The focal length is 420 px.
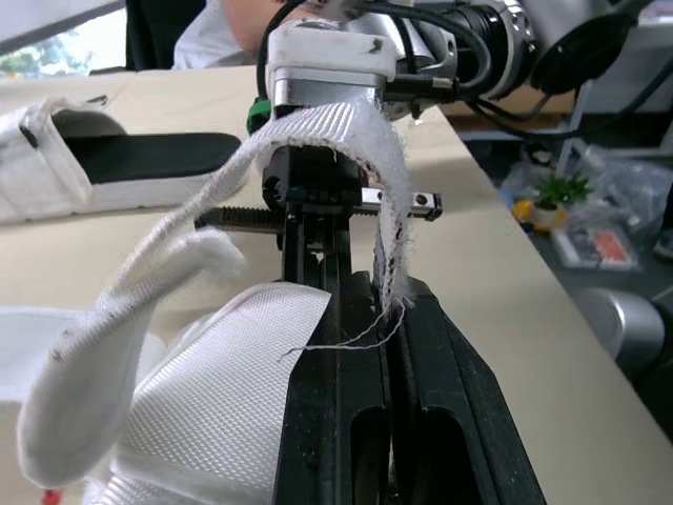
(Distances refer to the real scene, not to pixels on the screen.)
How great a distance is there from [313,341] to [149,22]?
104.5 cm

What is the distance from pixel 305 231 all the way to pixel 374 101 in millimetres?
65

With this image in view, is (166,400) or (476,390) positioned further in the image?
(166,400)

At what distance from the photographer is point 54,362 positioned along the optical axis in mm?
66

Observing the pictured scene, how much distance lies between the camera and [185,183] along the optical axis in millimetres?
311

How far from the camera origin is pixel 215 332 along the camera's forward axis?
133mm

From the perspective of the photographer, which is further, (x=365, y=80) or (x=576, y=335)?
(x=576, y=335)

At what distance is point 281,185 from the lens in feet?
0.624

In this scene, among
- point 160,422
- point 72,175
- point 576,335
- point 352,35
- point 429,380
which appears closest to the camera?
point 429,380

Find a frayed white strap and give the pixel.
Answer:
(391, 253)

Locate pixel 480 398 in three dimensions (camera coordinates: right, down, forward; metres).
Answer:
(0.021, 0.021, 0.062)

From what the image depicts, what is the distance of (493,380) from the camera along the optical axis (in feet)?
0.211

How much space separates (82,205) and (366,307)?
301 millimetres

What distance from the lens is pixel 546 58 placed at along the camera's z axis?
27.6 centimetres

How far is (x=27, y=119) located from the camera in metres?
0.269

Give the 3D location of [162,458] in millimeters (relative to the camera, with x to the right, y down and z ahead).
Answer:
(-37, 43, 87)

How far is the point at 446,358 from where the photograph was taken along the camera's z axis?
2.56 inches

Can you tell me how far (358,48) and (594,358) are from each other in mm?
178
